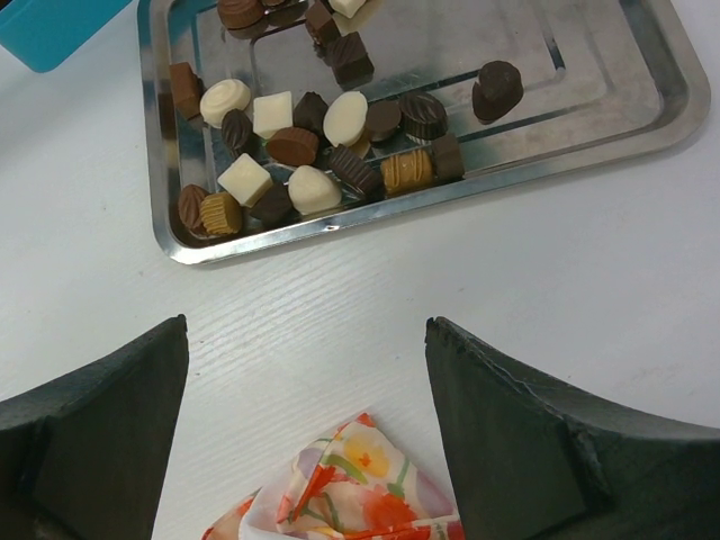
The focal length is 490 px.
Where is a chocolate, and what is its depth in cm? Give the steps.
Pixel: (423, 109)
Edges: (420, 92), (428, 140)
Apparent size = √((428 − 420)² + (140 − 92)²) = 49 px
Real size ≈ 3.1 cm
Depth = focal length × real size ÷ apparent size = 490 × 3.1 ÷ 49 = 31.0 cm
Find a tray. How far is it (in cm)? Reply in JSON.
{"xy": [615, 101], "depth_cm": 29.2}
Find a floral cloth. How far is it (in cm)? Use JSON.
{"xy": [360, 495], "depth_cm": 25.9}
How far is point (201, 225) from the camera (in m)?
0.325
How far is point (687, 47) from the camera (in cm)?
28.2
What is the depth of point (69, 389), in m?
0.090
